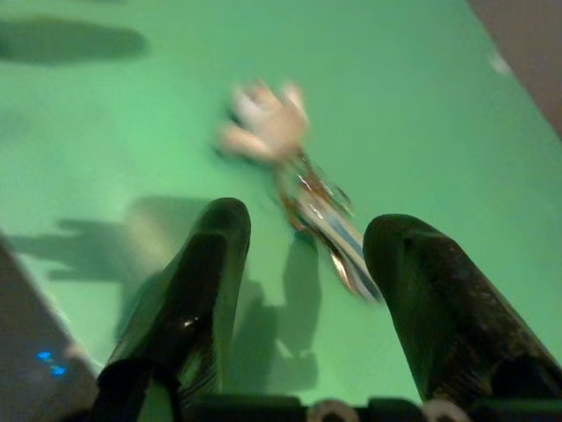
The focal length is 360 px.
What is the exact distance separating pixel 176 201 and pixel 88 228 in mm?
34

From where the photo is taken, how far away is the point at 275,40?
21.5 centimetres

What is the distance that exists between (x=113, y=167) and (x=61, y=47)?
58 mm

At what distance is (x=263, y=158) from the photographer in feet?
0.543

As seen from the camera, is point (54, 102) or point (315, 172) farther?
point (315, 172)

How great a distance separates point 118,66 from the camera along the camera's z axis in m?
0.158

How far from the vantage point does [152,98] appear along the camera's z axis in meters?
0.160

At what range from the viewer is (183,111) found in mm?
165

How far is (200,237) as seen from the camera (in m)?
0.075

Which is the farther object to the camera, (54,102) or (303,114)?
(303,114)

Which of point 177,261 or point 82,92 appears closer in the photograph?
point 177,261

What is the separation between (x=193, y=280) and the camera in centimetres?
6.4

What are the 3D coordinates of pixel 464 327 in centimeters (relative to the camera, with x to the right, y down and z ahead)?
(3.1, 2.0, 6.0)

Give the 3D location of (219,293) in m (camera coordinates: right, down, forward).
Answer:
(-0.011, 0.016, 0.065)

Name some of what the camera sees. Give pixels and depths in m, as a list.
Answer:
- keys (320,215): 0.169 m

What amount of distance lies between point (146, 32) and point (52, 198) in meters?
0.095

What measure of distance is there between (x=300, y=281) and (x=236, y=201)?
6.5 centimetres

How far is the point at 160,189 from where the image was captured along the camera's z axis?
14.6 centimetres
